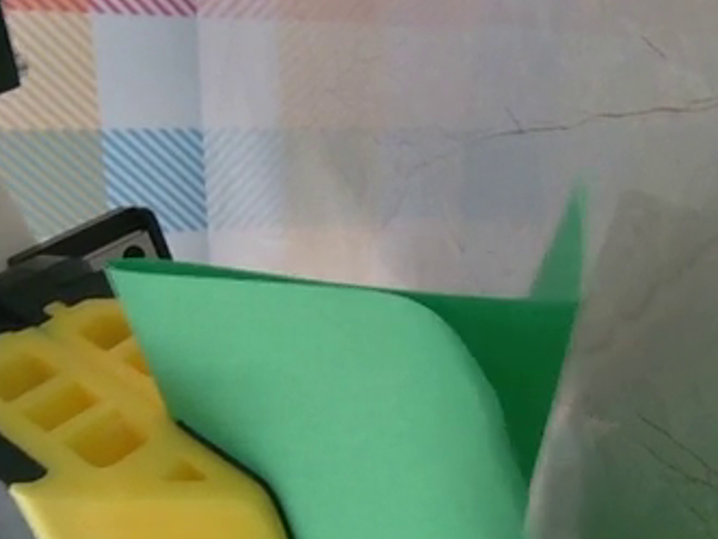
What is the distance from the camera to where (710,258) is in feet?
0.380

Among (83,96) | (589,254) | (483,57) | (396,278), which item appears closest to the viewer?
(589,254)

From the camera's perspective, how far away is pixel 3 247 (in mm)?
194

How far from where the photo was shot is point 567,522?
0.158 metres

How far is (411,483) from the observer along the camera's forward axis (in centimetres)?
10.4

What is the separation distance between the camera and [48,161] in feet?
2.332

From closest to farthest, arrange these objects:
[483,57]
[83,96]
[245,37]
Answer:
[483,57]
[245,37]
[83,96]

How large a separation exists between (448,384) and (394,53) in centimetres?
16.3

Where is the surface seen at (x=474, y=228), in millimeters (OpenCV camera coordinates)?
(26, -9, 193)

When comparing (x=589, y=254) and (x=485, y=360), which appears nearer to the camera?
(x=485, y=360)

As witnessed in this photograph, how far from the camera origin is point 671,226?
12.4cm

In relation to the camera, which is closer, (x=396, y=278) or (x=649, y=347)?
(x=649, y=347)

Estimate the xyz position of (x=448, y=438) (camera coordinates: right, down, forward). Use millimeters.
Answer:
(10, 19, 95)

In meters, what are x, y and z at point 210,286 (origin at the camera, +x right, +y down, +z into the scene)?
(-0.019, 0.002, 0.114)

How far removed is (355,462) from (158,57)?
2.144 ft

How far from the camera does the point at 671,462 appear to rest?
0.126 m

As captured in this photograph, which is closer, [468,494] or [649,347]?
[468,494]

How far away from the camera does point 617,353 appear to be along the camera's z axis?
139 millimetres

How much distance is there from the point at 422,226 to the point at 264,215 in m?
0.231

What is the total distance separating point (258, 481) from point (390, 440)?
35 mm

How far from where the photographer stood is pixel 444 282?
214 mm

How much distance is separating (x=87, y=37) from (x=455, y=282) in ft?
1.868
